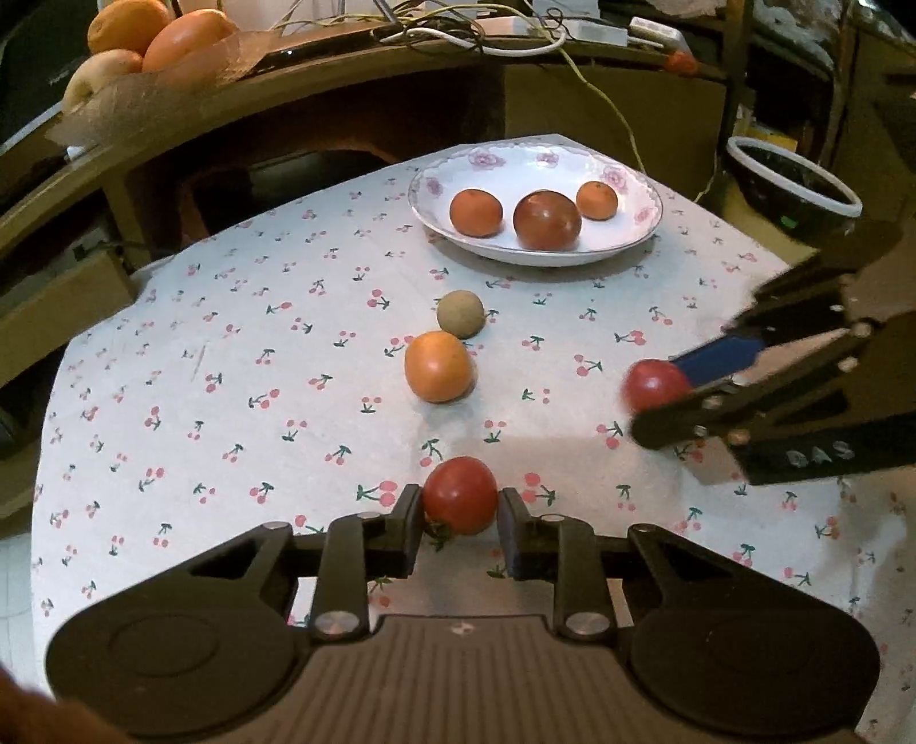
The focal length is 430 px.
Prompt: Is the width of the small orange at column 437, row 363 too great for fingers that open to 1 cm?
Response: Yes

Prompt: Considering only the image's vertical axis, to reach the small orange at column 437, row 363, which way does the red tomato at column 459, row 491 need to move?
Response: up

